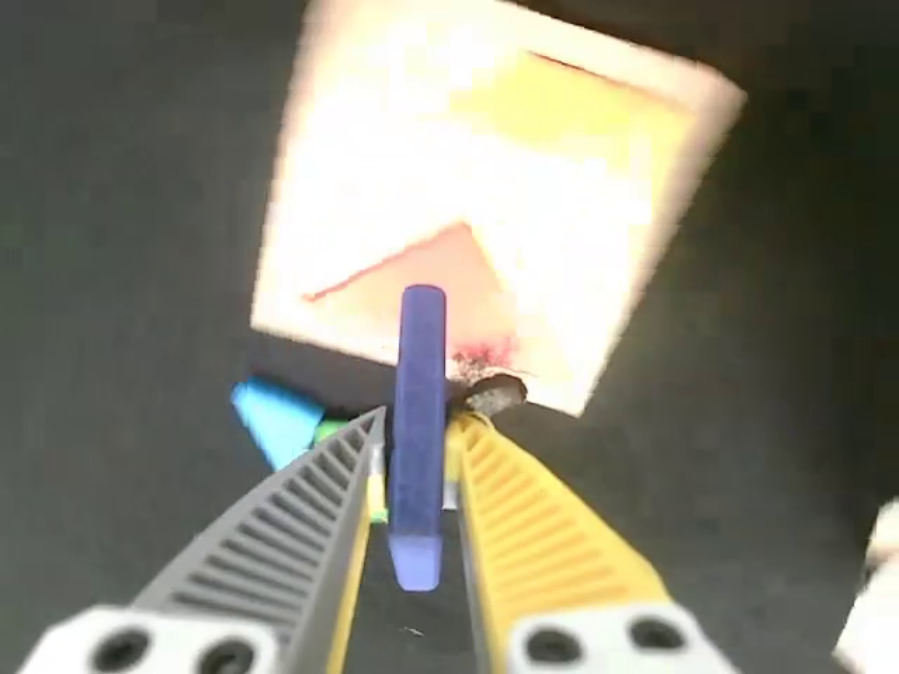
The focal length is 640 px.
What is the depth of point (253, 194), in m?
0.220
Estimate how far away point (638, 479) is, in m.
0.243
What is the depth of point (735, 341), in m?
0.219
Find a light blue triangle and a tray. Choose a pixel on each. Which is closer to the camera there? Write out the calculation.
Light blue triangle: at (274, 416), depth ~ 24.5 cm
Tray: at (339, 211), depth ~ 21.5 cm
Depths: 21.5 < 24.5
Closer to the camera: tray
